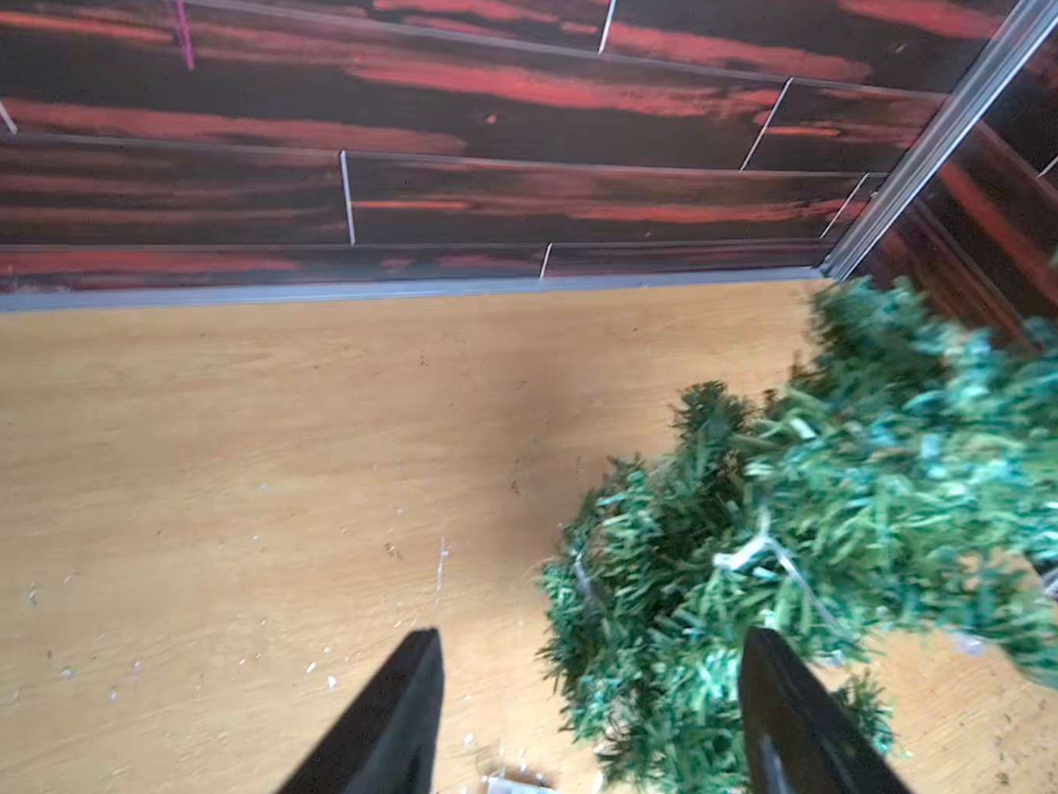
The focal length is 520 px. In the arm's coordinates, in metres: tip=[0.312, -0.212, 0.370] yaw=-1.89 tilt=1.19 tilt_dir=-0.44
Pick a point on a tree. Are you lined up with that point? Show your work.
Tree: at (868, 502)
Going straight down, the gripper lands at: (441, 785)
Error right in the picture ≈ 0.105 m
Error up in the picture ≈ 0.055 m
Picture right, in the arm's axes = (cos(yaw), sin(yaw)) = (cos(-1.89), sin(-1.89)) = (-0.314, -0.949)
Picture up, in the arm's axes = (-sin(yaw), cos(yaw)) = (0.949, -0.314)
Move = error right · picture right + error up · picture up = 0.105 · (-0.314, -0.949) + 0.055 · (0.949, -0.314) = (0.019, -0.117) m
Goal = tip + move = (0.312, -0.212) + (0.019, -0.117) = (0.331, -0.329) m
Distance to move = √(0.019² + (-0.117)²) = 0.119 m
Lined up (within 0.02 m)? 0.119 ≥ 0.02, so no
